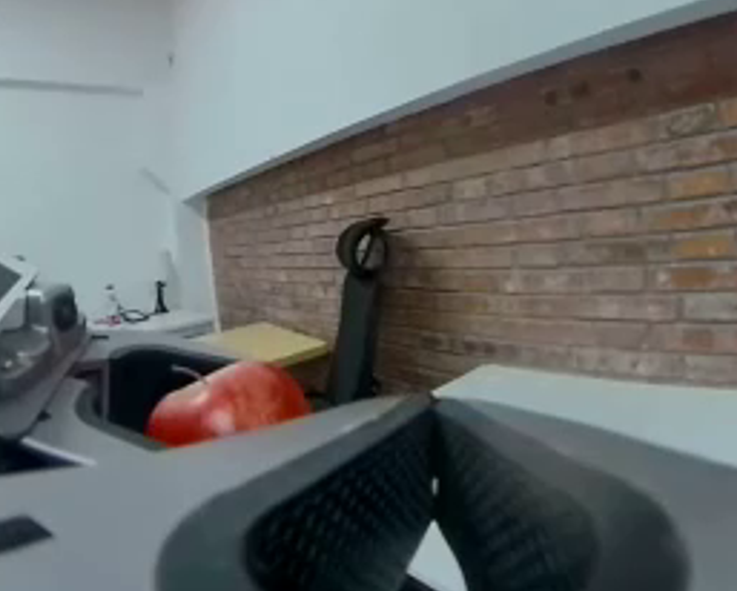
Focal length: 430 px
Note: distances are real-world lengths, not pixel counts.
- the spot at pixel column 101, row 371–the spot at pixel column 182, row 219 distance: 246.4 cm
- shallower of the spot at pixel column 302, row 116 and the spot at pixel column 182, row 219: the spot at pixel column 302, row 116
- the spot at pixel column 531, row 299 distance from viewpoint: 93.2 cm
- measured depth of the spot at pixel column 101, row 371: 22.7 cm
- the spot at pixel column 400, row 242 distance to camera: 123.3 cm
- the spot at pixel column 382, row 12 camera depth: 93.5 cm
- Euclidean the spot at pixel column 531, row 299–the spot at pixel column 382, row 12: 79.3 cm
